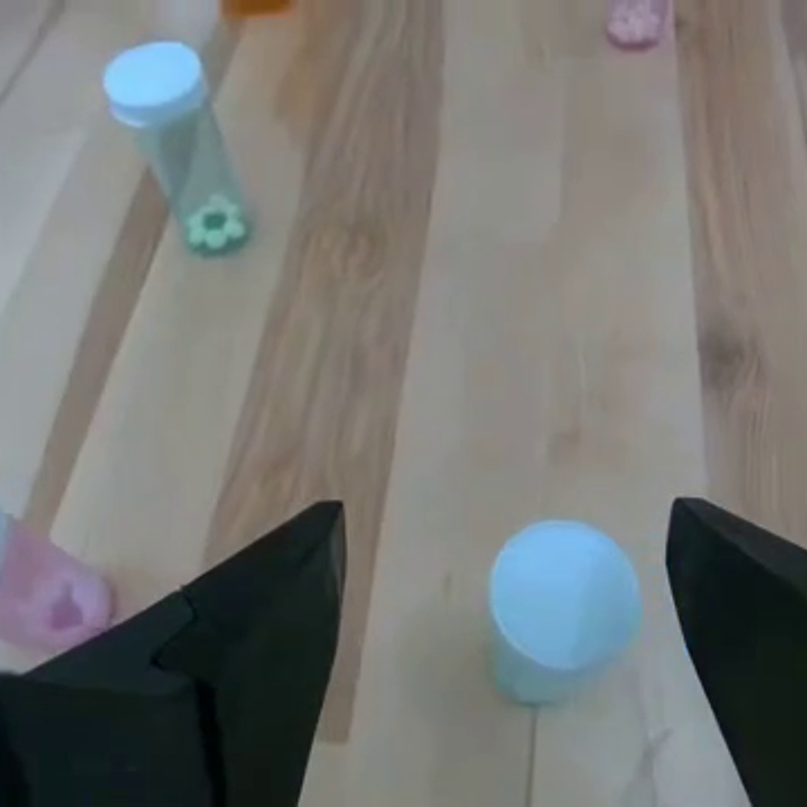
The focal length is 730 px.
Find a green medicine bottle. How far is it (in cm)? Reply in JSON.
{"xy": [155, 86], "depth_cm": 19.1}
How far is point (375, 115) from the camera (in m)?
0.274
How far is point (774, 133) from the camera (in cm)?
26.5
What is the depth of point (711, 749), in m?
0.168
